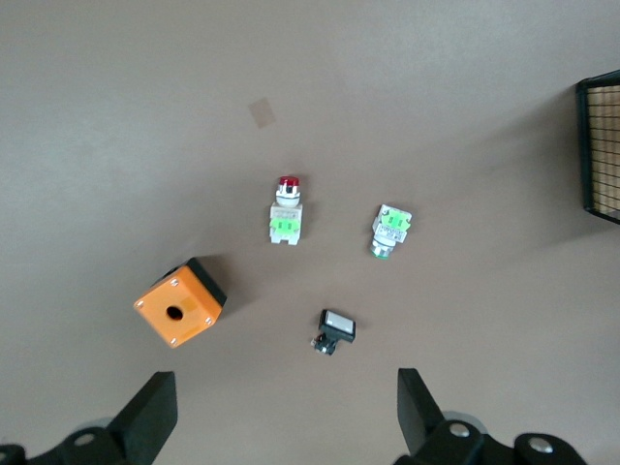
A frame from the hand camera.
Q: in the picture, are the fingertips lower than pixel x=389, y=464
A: No.
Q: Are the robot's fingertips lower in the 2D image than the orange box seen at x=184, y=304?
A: Yes.
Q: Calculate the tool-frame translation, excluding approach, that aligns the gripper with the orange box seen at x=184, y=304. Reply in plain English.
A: The gripper should go 14.7 cm to the left and 4.6 cm down.
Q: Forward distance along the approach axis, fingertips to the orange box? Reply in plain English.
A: Estimated 29.0 cm.
